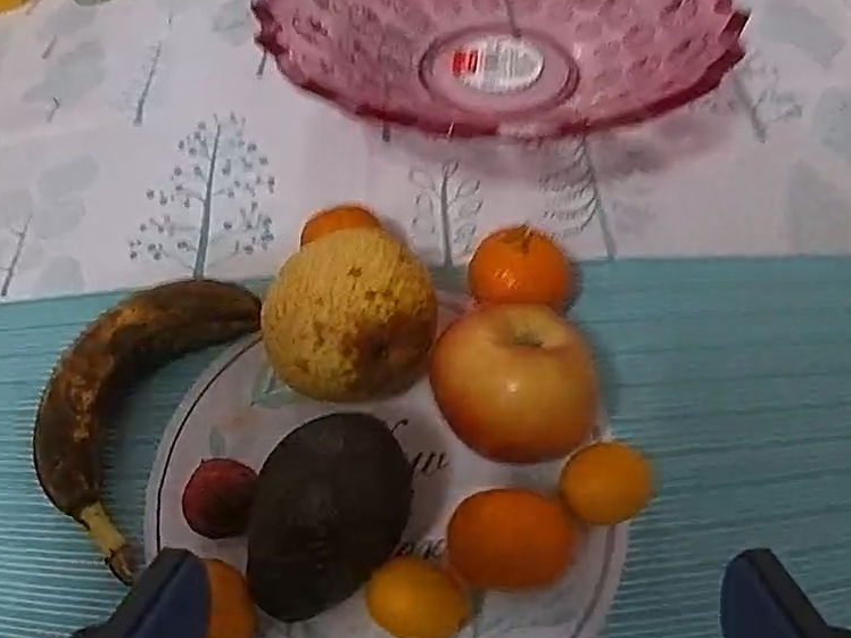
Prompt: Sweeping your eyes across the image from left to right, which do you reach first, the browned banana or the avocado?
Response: the browned banana

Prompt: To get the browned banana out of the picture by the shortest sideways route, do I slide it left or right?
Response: left

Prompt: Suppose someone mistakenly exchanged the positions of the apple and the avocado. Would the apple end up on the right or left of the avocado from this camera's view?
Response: left

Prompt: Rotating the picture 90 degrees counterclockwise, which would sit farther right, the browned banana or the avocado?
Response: the avocado

